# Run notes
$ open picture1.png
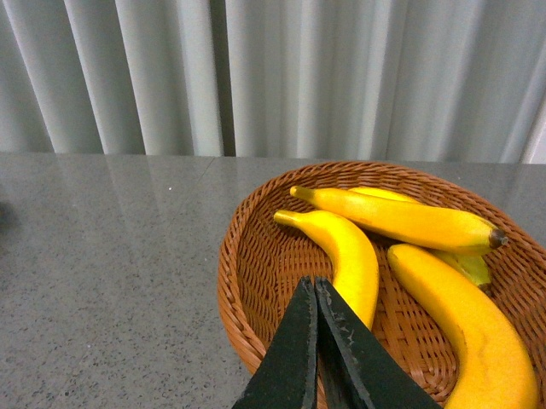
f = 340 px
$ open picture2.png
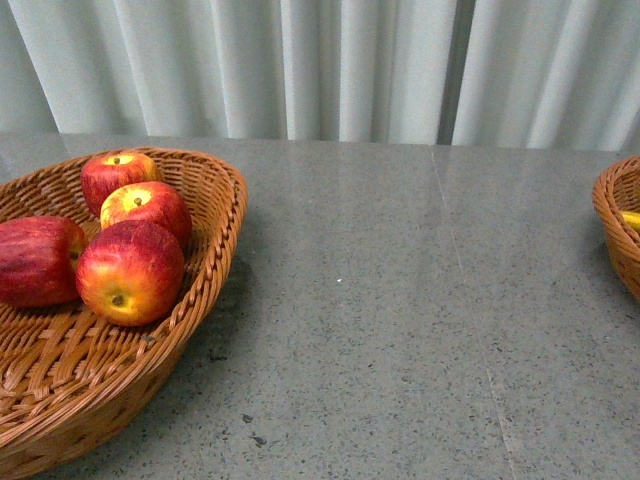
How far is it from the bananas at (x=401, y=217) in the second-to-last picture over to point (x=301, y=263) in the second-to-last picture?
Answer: 4.1 inches.
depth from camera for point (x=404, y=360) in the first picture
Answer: 9.5 inches.
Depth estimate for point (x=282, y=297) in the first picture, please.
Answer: 11.6 inches.
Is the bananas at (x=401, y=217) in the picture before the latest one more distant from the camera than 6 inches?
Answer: Yes.
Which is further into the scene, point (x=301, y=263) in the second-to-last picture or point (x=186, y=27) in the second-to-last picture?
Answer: Point (x=186, y=27) in the second-to-last picture.
